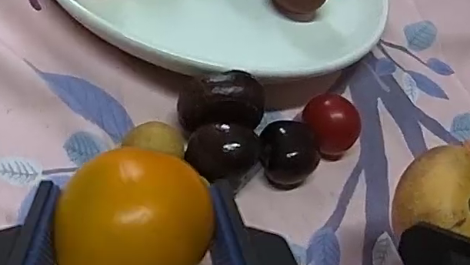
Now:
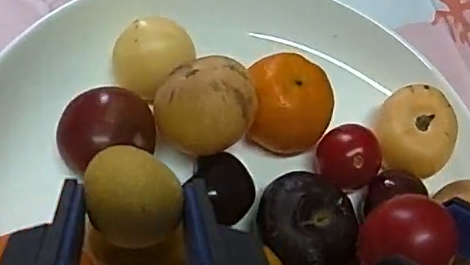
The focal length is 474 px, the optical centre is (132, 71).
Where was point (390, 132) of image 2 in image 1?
out of view
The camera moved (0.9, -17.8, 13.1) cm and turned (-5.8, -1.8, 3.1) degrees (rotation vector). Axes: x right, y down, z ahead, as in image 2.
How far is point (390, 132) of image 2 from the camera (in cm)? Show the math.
Match in image 1: out of view, so can't triangulate
Estimated depth ≈ 19.5 cm
